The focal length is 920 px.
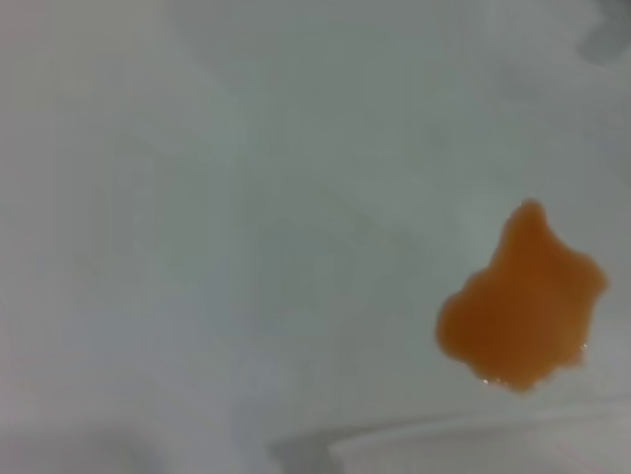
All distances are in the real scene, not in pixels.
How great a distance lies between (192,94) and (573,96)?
13.1cm

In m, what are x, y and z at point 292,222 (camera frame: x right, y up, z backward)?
(-0.007, 0.004, -0.277)

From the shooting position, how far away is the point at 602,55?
329mm

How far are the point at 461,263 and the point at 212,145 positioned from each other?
0.084 metres

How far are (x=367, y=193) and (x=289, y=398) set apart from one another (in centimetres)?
7.0

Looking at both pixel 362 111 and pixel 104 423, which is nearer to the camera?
pixel 104 423

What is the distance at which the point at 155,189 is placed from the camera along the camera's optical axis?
0.272 meters

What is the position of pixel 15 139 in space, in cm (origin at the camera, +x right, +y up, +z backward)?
(-8.7, 2.8, -27.0)

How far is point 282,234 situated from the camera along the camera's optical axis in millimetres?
274

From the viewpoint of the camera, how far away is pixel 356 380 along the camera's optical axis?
260mm

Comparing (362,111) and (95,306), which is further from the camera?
(362,111)

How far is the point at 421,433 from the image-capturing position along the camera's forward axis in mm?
257

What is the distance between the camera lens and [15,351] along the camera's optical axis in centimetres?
24.4

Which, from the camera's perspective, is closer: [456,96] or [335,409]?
[335,409]

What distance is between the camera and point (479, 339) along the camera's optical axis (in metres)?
0.273

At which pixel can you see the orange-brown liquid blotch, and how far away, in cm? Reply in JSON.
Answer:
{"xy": [522, 303], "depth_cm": 28.1}

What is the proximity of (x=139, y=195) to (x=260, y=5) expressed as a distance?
82 millimetres

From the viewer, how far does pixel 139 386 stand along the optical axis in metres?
0.247
